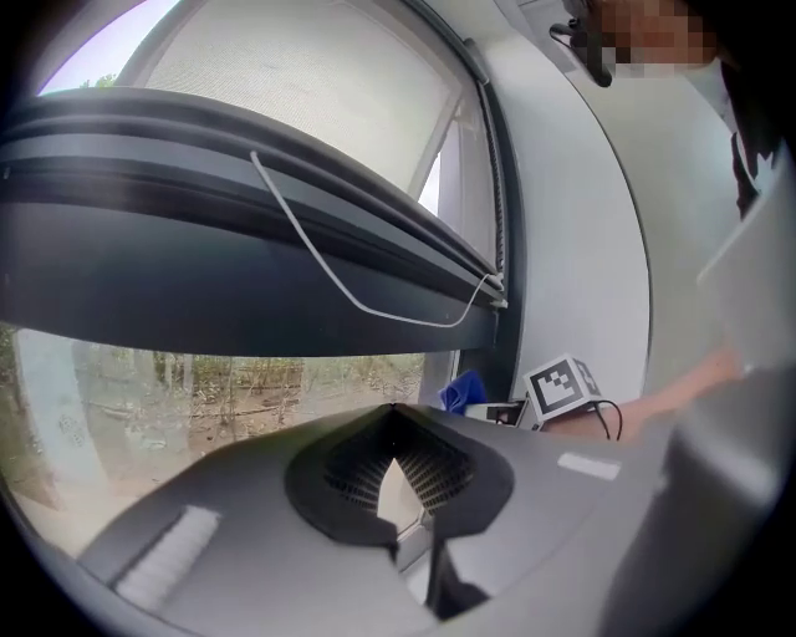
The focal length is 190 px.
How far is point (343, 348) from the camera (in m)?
0.129
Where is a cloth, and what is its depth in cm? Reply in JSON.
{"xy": [459, 393], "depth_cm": 29.4}
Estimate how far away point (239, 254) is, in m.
0.079
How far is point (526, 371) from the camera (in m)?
0.330
